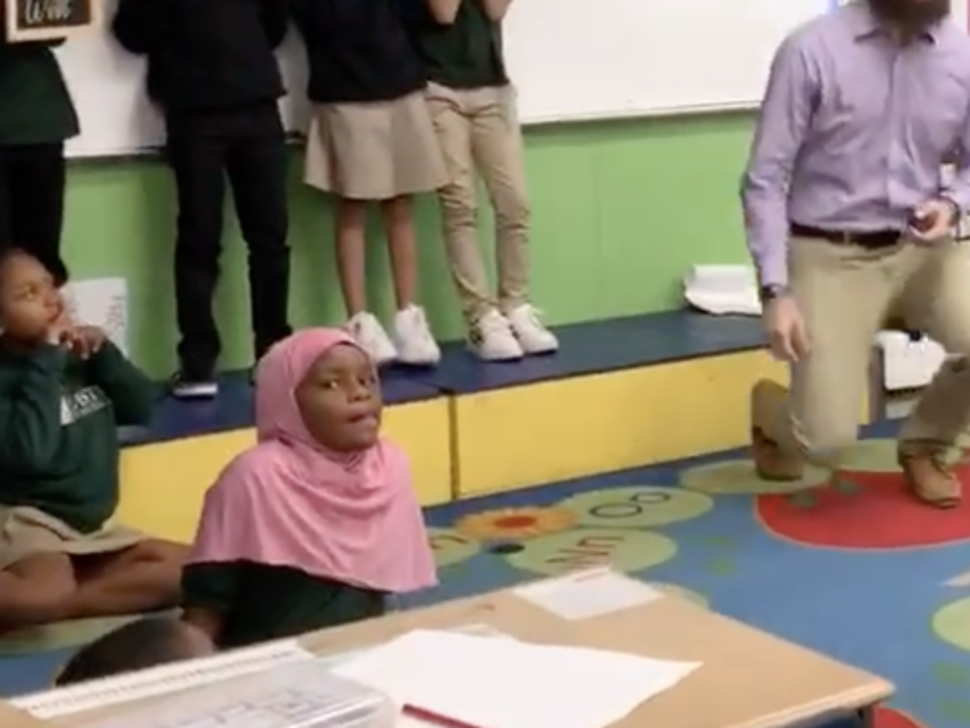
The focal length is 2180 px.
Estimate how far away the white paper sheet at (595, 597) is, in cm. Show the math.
Opposite edges: (512, 591), (659, 596)
True size ≈ 13.2 cm
Size in the image = √((659 − 512)² + (596 − 591)²) = 147 px
Depth = focal length × true size / size in the image = 2180 × 13.2 / 147 = 195.8 cm
